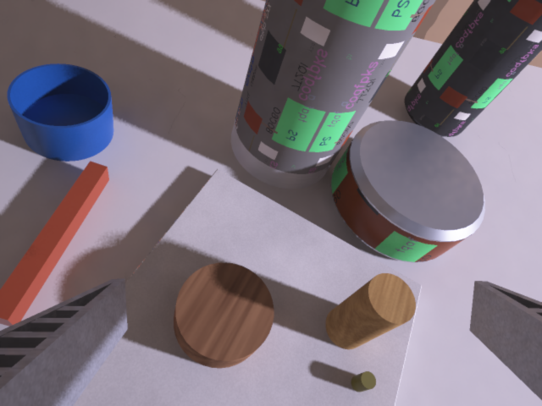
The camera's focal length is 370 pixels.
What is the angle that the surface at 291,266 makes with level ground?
0°

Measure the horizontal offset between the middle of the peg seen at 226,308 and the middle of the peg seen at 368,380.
6.7 cm

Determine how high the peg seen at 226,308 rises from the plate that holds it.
1.5 cm

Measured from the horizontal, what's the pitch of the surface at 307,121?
90°

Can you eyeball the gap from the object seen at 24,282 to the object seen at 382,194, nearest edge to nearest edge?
12.4 cm

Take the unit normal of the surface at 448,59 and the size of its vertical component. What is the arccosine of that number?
90°

